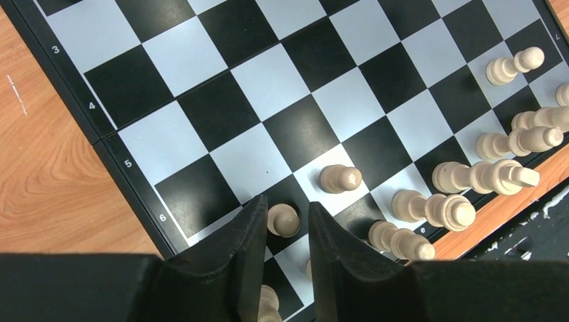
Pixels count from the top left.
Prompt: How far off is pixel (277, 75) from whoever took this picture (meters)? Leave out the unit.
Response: 0.168

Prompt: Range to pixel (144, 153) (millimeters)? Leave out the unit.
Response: 156

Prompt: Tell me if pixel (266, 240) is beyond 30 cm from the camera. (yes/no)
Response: No.

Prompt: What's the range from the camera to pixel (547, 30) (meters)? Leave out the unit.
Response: 0.199

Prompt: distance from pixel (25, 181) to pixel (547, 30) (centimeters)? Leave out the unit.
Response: 31.9

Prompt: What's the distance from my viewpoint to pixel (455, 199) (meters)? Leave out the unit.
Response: 0.132

